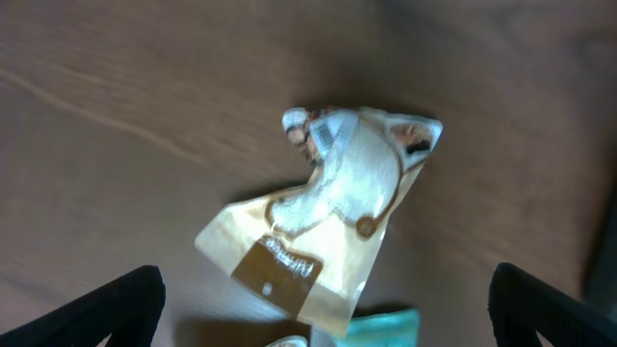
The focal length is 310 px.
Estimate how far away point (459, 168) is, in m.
0.316
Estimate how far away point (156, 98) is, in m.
0.336
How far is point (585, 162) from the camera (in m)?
0.311
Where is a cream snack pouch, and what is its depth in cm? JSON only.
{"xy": [292, 240], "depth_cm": 29.0}
